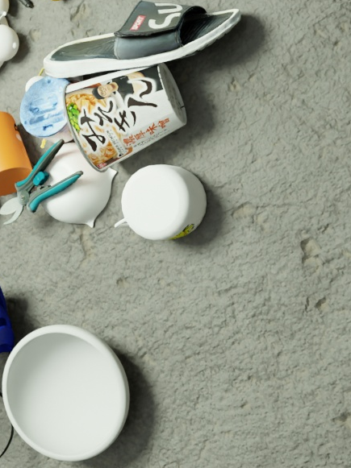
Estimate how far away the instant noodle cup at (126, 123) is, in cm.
93.2
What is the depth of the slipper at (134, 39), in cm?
92.7
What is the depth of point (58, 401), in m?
0.96
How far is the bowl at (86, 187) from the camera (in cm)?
101.1
